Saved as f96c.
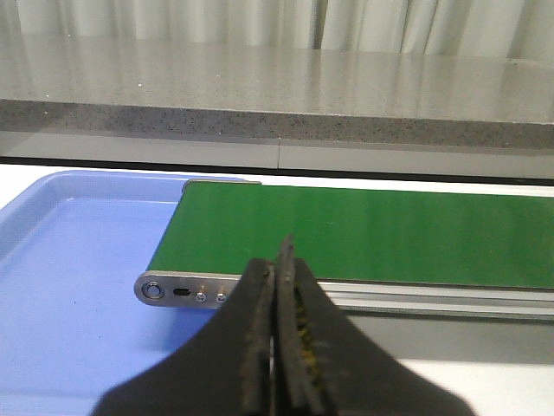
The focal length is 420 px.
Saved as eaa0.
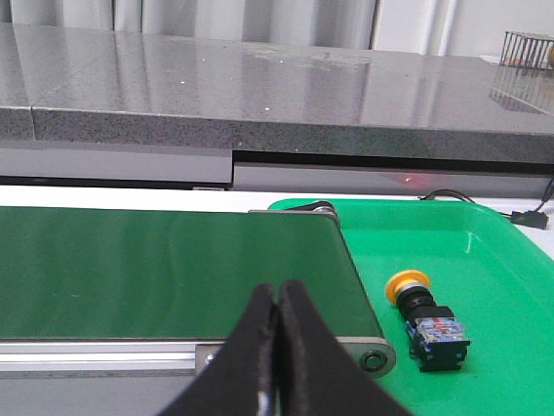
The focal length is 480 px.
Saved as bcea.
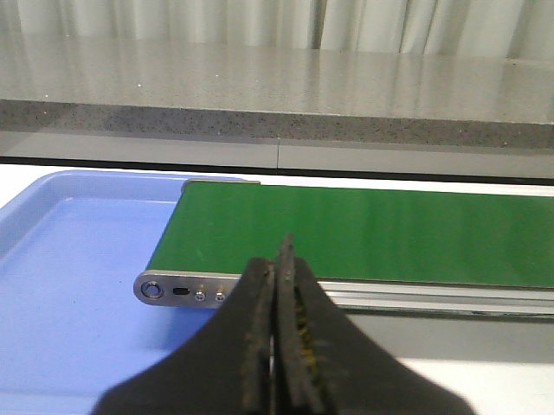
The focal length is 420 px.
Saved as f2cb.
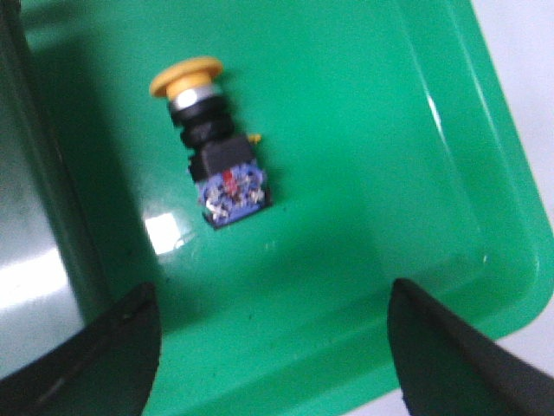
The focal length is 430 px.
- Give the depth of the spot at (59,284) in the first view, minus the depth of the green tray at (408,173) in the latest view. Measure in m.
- 0.129 m
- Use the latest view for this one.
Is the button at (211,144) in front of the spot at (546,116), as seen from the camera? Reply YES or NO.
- YES
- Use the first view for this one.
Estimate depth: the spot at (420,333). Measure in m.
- roughly 0.357 m
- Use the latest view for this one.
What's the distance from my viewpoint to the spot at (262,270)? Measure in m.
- roughly 0.236 m
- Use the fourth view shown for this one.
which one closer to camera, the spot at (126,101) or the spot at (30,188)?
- the spot at (30,188)
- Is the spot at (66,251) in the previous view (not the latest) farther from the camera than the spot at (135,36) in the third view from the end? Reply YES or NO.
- NO
